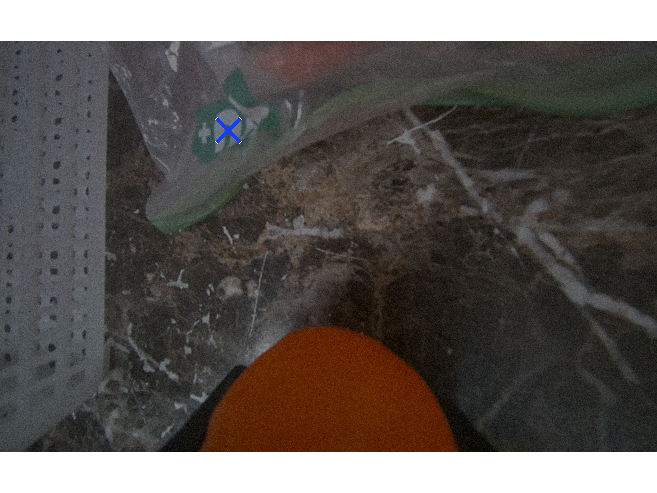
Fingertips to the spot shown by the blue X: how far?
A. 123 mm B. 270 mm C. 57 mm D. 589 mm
A

